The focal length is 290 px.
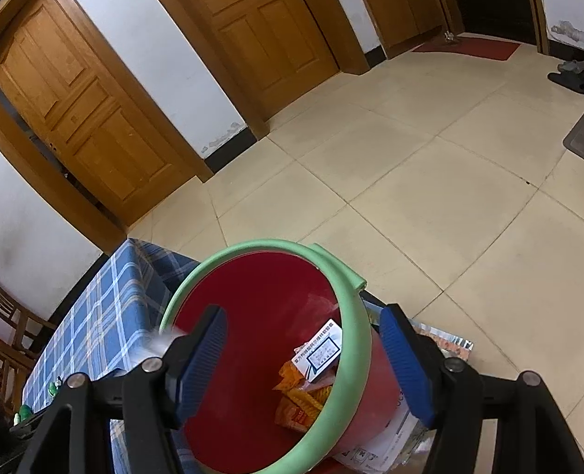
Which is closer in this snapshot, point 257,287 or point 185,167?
point 257,287

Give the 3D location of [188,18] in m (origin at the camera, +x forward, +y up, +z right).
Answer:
(1.167, 1.218, -0.594)

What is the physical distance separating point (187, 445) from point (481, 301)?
70.2 centimetres

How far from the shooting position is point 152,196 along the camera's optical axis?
1.94 meters

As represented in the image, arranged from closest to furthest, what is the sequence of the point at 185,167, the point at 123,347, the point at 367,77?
the point at 123,347, the point at 367,77, the point at 185,167

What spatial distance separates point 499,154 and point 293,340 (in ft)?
3.20

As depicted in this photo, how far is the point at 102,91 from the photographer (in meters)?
1.35

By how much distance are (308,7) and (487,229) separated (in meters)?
1.92

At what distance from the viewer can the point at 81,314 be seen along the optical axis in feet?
1.27

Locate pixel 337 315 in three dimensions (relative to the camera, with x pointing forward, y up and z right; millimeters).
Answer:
(392, -113, 65)

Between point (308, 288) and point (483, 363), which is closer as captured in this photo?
point (308, 288)

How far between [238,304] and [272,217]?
879mm

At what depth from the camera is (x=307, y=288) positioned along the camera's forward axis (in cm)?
34.7

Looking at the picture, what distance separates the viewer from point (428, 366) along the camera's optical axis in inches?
2.81

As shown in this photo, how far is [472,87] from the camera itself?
1.12m

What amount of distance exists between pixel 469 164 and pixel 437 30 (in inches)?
69.99

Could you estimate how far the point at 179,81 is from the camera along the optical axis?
136.9cm

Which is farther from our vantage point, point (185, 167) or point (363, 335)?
point (185, 167)

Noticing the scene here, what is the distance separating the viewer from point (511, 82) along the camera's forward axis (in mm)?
1002

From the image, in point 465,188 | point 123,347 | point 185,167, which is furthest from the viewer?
point 185,167

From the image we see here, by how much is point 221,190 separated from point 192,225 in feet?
0.86

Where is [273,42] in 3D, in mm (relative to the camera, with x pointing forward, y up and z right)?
(1645, 1350, -143)

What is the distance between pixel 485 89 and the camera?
1063 mm
